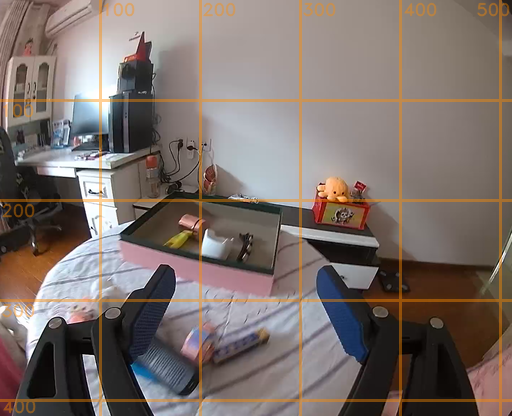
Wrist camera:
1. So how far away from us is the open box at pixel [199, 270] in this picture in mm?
About 334 mm.
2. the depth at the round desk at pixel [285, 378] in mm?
About 203 mm.
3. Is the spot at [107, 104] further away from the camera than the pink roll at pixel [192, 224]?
Yes.
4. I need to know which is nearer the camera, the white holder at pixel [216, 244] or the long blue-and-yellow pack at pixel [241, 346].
The long blue-and-yellow pack.
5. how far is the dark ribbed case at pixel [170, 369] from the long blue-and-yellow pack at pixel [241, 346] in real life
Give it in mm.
About 92 mm.
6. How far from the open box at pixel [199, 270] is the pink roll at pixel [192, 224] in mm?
About 125 mm.
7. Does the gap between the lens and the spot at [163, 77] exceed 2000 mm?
No.
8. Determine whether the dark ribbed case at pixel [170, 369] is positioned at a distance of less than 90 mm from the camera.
No.
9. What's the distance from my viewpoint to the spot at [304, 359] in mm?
About 229 mm.
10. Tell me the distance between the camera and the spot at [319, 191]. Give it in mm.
About 1282 mm.
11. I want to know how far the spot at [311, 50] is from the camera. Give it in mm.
About 1090 mm.
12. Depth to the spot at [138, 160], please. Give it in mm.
About 1179 mm.
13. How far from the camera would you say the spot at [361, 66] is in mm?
About 1083 mm.
